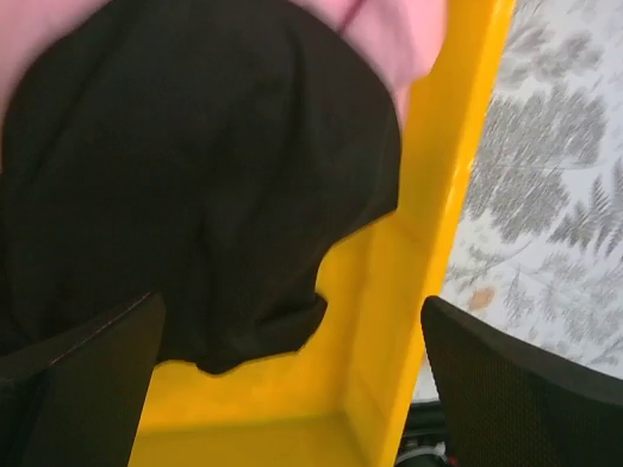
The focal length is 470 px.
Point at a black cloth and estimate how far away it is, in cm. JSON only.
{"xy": [203, 136], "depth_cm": 17.0}
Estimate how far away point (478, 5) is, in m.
0.20
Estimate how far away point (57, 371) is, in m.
0.09
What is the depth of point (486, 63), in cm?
20.1
